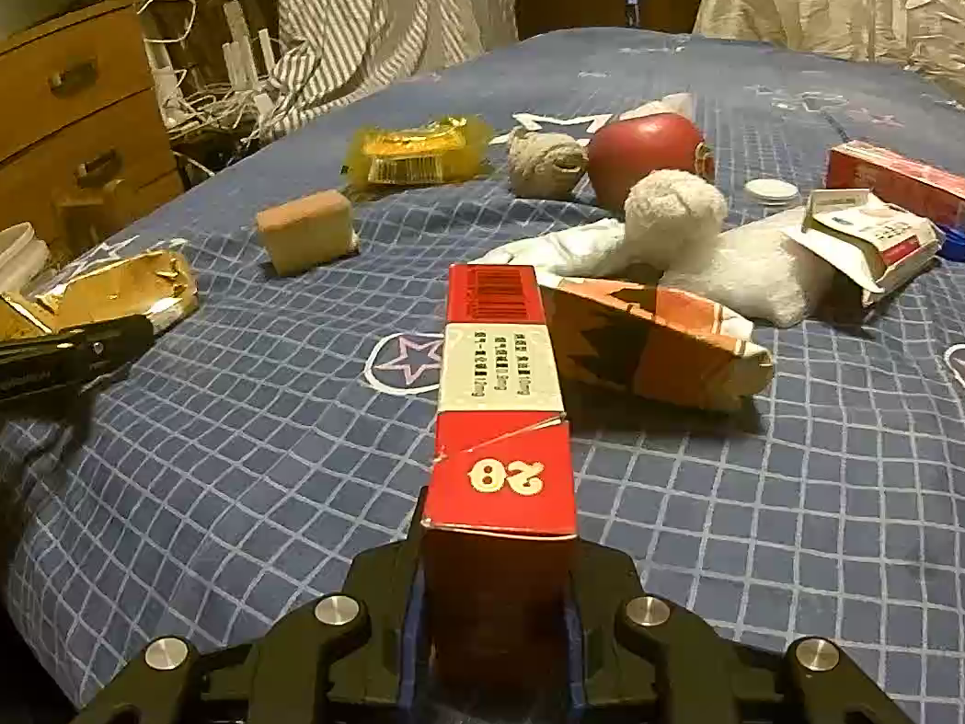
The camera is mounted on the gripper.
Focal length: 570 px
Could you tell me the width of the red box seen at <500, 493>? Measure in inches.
About 0.9 inches.
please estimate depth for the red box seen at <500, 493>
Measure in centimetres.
8.6 centimetres from the camera.
